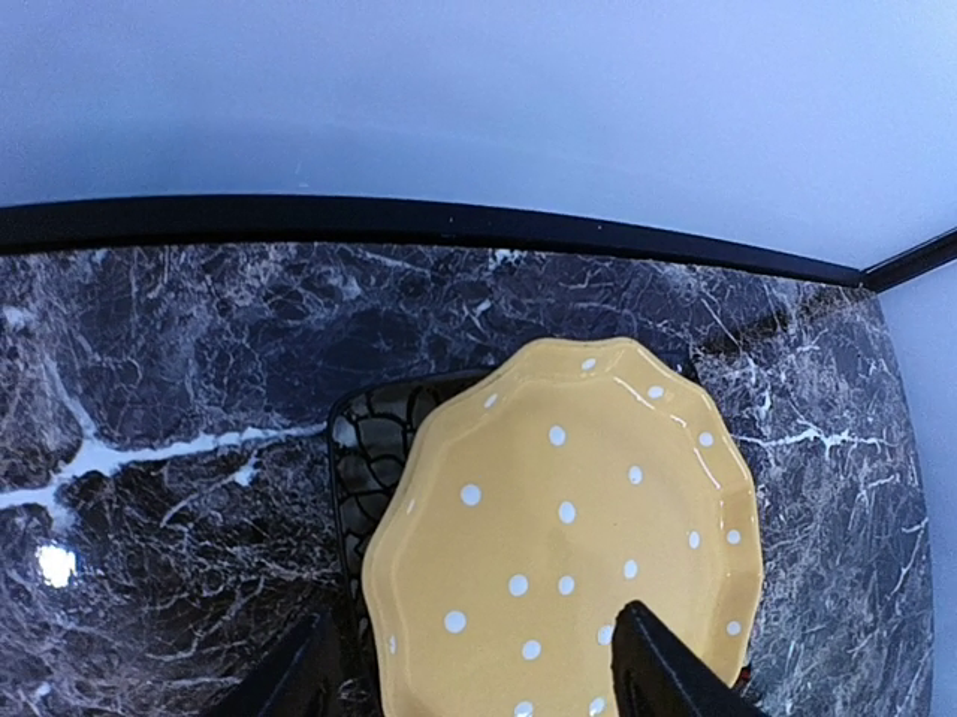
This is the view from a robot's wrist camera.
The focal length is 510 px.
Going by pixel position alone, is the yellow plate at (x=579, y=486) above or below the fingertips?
above

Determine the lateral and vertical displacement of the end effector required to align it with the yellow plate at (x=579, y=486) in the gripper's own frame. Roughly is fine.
right: 4 cm, down: 4 cm

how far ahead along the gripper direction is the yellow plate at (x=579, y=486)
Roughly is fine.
10 cm

